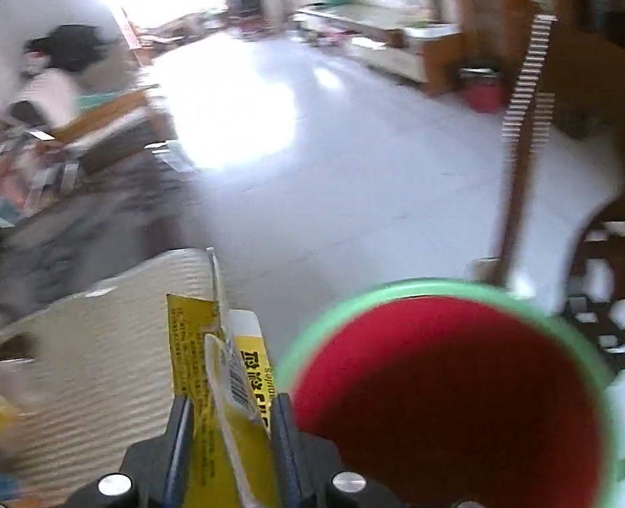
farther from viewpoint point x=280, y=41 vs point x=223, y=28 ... Point x=223, y=28.
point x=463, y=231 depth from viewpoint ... 1.46 meters.
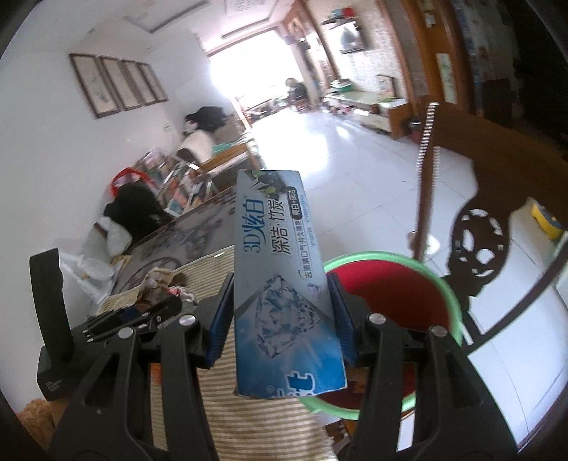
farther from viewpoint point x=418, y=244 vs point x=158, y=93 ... Point x=158, y=93.
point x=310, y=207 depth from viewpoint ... 1.81 meters.
